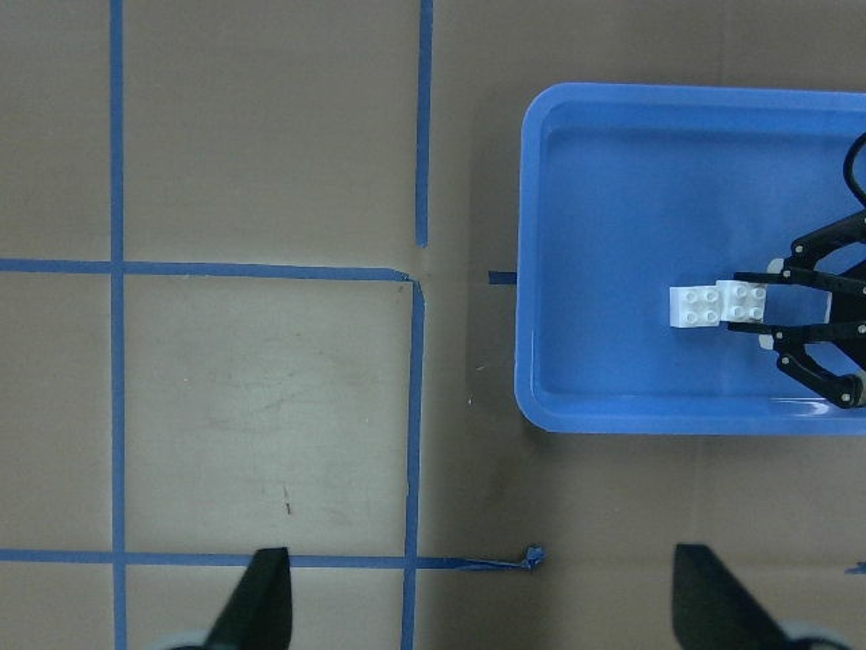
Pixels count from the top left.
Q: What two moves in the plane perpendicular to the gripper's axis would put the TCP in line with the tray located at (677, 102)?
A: Right: 166mm, then up: 190mm
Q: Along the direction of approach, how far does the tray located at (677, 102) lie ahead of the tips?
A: 336mm
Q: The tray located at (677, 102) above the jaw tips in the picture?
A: Yes
